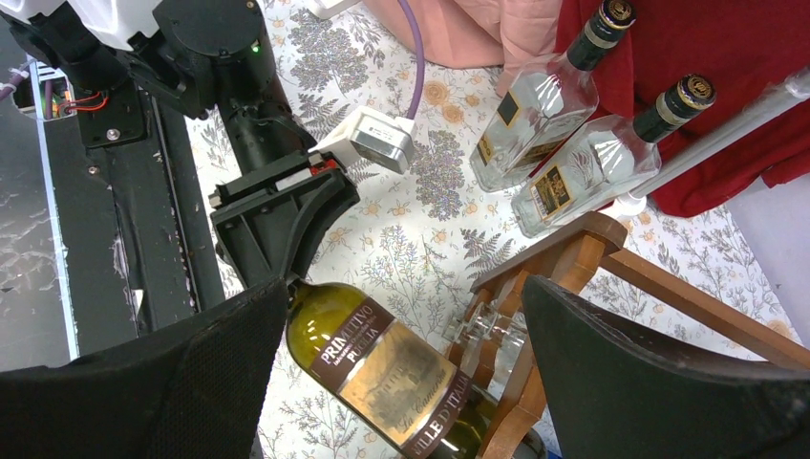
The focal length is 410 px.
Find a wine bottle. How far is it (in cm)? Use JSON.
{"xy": [417, 401], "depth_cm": 27.5}
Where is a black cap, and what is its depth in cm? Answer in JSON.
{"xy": [682, 102], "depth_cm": 29.7}
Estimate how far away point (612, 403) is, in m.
0.086
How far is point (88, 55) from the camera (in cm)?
46.2
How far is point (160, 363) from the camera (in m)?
0.074
